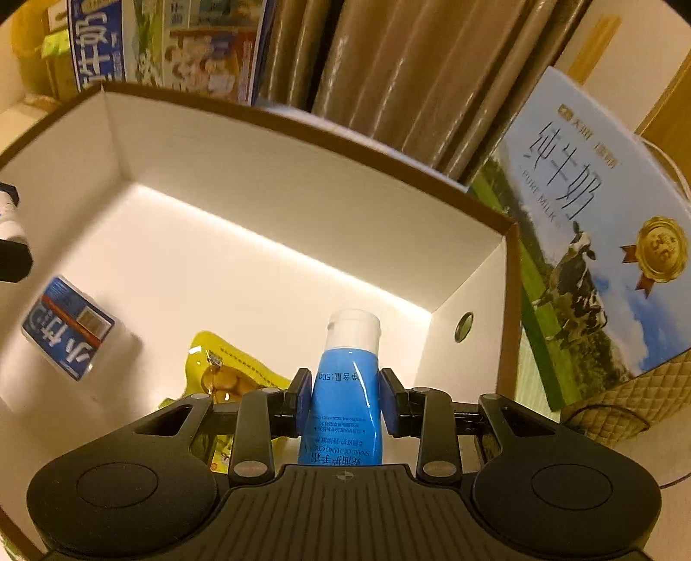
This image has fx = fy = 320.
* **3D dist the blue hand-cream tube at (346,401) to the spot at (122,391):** 16 centimeters
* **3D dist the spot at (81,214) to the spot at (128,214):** 5 centimeters
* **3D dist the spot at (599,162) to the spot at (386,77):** 110 centimeters
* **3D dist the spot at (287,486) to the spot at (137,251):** 25 centimeters
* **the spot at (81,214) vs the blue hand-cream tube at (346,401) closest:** the blue hand-cream tube at (346,401)
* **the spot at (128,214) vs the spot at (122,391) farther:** the spot at (128,214)
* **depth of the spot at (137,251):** 23 centimeters
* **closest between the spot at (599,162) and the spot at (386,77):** the spot at (599,162)
